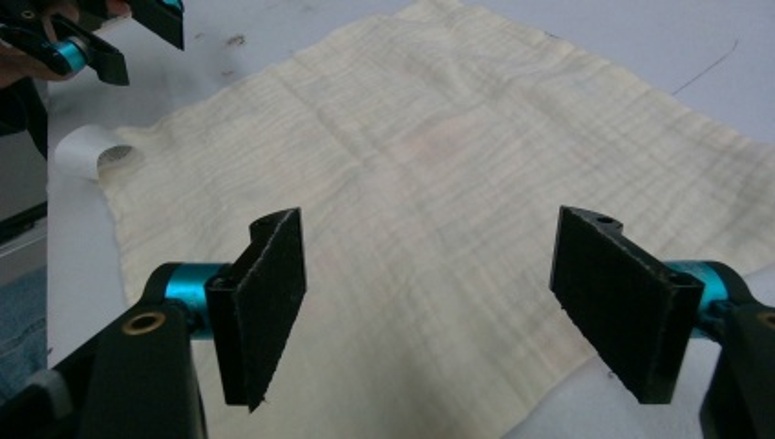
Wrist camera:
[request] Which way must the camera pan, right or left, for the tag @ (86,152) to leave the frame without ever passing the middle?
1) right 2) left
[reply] 1
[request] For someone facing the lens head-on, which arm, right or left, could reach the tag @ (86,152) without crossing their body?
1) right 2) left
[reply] 1
